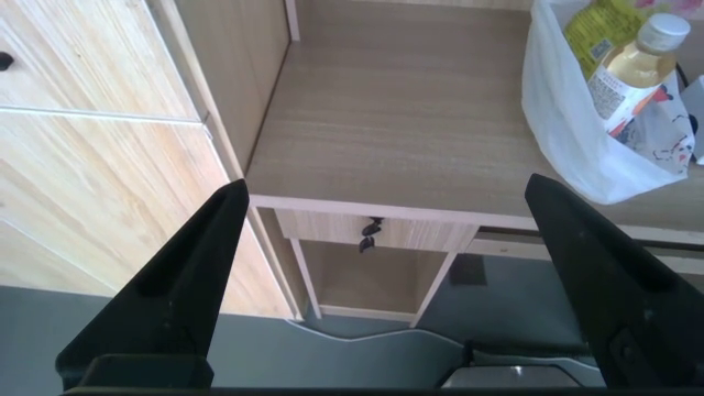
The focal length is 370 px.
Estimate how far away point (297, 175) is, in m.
0.48
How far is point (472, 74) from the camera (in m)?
0.60
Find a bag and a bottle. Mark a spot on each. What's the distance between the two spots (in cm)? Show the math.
Bag: pixel (612, 168), depth ≈ 39.6 cm
Bottle: pixel (639, 64), depth ≈ 39.6 cm
Difference in the image plane ≈ 11.8 cm
Depth difference = 39.6 − 39.6 = 0.0 cm
Total distance = √(difference in the image plane² + depth difference²) = √(11.8² + 0.0²) = 11.8 cm
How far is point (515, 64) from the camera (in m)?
0.62
